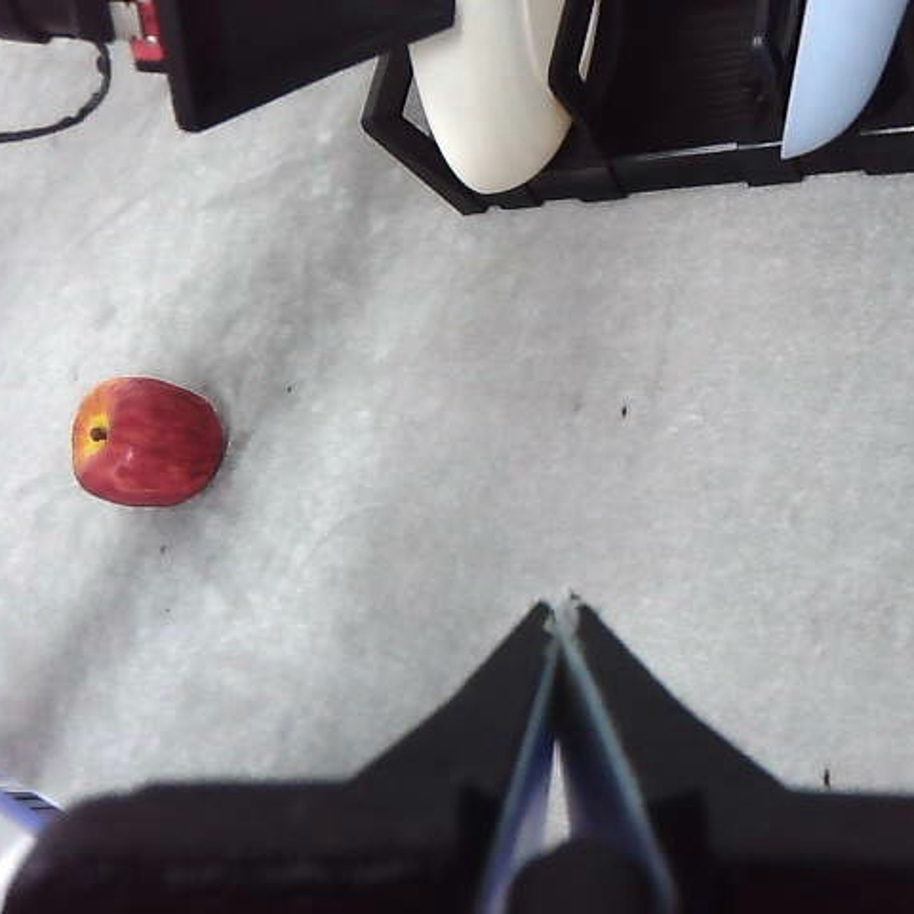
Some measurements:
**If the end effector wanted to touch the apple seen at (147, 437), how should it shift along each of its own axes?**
Left: 222 mm; down: 83 mm; forward: 312 mm

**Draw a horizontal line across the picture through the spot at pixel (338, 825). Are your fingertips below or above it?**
Above

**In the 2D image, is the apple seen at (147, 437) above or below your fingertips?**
Above

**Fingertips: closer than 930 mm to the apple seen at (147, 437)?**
Yes

